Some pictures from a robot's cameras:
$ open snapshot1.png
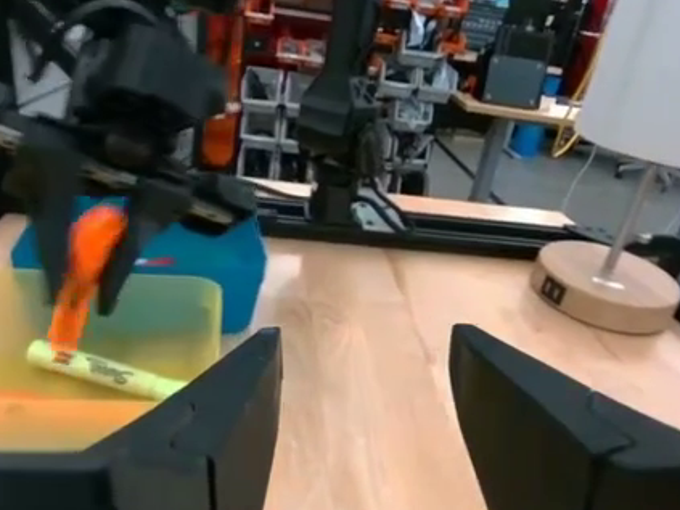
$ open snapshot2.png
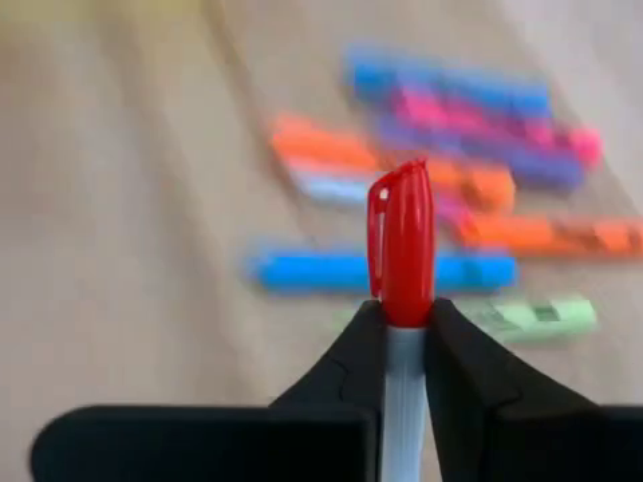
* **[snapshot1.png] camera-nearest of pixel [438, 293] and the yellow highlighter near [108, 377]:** The yellow highlighter near [108, 377].
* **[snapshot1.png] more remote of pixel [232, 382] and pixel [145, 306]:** Pixel [145, 306].
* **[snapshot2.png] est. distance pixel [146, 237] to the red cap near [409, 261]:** 0.132m.
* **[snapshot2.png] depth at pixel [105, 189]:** 0.192m.
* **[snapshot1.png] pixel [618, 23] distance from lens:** 0.451m.
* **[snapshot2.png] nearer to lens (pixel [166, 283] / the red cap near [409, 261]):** The red cap near [409, 261].
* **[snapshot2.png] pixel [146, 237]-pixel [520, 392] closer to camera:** Pixel [520, 392].
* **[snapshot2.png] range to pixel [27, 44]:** 0.211m.
